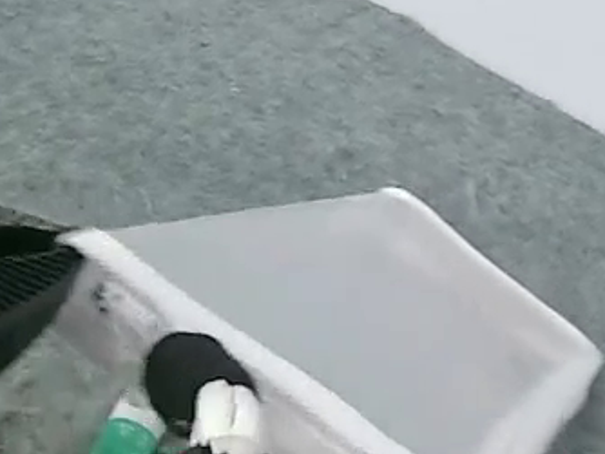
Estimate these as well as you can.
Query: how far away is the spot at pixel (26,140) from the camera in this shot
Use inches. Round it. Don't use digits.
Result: Eighteen inches
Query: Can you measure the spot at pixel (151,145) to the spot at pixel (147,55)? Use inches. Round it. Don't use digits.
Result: Four inches
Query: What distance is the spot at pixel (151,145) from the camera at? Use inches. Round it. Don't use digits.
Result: Nineteen inches
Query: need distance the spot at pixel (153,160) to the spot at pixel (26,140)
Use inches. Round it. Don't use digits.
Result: Three inches
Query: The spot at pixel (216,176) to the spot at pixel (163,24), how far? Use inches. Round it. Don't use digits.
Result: Six inches
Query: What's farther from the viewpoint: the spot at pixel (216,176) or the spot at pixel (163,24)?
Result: The spot at pixel (163,24)
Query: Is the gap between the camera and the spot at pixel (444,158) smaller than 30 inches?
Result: Yes
